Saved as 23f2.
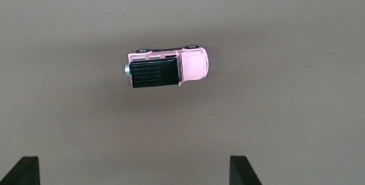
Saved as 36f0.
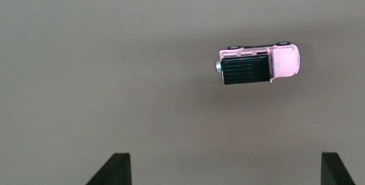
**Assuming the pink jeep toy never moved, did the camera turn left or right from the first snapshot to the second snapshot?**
Left.

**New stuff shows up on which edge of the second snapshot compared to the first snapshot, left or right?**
Left.

